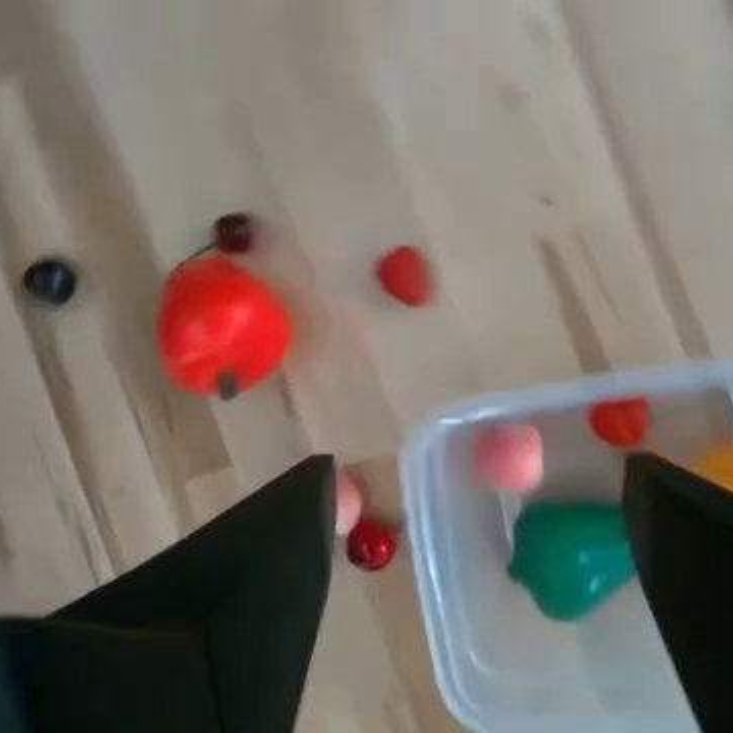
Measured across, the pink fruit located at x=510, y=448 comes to three centimetres.
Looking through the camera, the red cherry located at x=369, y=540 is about thirty-one centimetres away.
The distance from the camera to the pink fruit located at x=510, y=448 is twenty-eight centimetres.
